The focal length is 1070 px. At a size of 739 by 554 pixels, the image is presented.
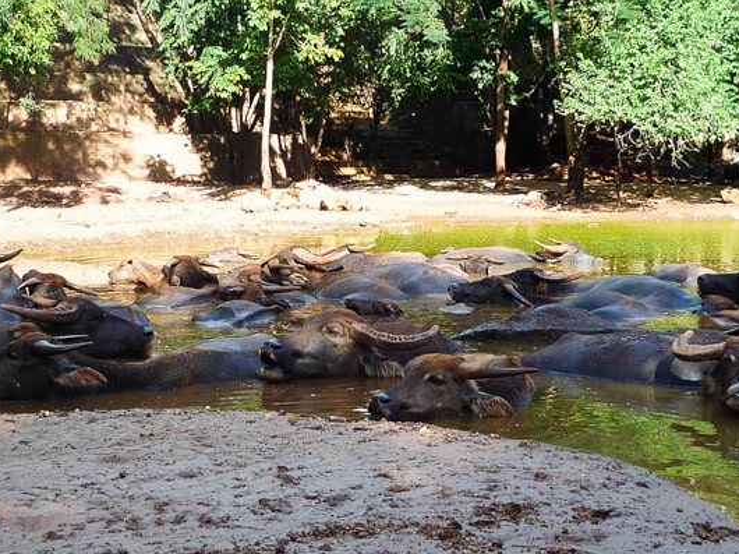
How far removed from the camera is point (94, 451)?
250 inches

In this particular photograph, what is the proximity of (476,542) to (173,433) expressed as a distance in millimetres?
2685

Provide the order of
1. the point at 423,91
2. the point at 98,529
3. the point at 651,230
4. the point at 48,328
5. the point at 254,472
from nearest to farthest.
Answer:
the point at 98,529, the point at 254,472, the point at 48,328, the point at 651,230, the point at 423,91

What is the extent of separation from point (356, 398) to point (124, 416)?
6.22ft

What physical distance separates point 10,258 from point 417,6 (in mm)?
17792

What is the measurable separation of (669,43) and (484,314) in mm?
16734

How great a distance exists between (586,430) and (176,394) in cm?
333

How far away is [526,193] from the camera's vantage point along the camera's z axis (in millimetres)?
31817

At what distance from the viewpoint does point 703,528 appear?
198 inches

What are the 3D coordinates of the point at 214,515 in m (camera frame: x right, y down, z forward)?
(-0.75, 1.14, 5.12)

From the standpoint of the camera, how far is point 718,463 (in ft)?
21.4

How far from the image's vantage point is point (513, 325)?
10632 mm

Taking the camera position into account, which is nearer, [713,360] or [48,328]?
[713,360]

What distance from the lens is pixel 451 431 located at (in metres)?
7.04

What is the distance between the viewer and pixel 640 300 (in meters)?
12.4

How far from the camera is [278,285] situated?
13.5 m

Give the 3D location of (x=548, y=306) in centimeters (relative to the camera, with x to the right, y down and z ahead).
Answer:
(186, 30, 1110)

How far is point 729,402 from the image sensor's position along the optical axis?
7.71 m

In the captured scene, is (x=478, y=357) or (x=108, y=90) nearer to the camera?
(x=478, y=357)

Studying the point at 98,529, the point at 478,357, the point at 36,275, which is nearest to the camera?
the point at 98,529

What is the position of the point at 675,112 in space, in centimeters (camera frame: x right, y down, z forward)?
(753, -405, 2636)

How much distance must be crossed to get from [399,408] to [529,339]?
3.24 m

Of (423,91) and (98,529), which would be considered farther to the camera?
(423,91)
